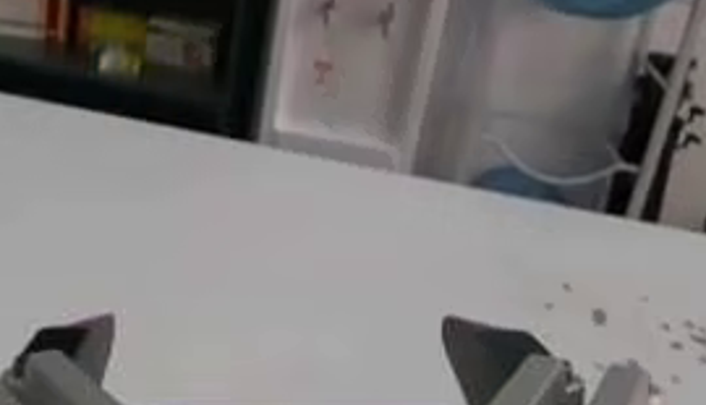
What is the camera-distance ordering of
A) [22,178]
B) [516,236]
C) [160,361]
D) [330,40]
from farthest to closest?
[330,40], [516,236], [22,178], [160,361]

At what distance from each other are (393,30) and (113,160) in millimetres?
1049

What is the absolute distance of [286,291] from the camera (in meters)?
0.478

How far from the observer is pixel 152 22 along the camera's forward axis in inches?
71.96

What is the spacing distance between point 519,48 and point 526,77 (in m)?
0.070

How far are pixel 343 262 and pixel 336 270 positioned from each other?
0.034 ft

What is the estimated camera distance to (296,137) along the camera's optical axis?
1634mm

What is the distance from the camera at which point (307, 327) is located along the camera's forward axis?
1.480 ft

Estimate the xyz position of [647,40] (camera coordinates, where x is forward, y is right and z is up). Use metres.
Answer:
(1.887, 0.615, 0.348)

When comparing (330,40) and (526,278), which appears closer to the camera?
(526,278)

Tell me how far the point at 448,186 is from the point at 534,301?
14.8 centimetres

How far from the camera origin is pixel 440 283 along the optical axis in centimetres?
51.7

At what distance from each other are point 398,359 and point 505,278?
0.408 feet

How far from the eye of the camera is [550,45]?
1931 millimetres

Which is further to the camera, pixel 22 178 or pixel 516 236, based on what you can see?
pixel 516 236

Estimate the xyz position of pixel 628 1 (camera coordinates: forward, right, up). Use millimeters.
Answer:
(1477, 455, 339)

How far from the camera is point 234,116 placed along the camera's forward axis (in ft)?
5.786

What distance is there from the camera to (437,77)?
188.1 cm

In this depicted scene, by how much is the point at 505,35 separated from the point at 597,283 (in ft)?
4.728

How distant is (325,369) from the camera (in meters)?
0.423

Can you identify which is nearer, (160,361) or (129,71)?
(160,361)

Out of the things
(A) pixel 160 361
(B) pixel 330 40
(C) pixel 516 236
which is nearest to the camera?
(A) pixel 160 361

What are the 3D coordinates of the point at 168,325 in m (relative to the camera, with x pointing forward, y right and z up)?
(0.428, -0.094, -0.061)
